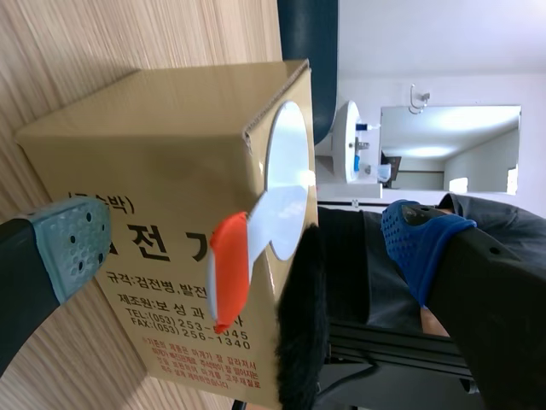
As for the point at 529,14 and the cardboard box at 154,171, the farther away is the point at 529,14.
The scene depth at the white paddle at 286,192 is 13.7 cm.
Measured from the camera, the farther of the point at 442,57 and the black furry cloth at 300,342 is the point at 442,57.
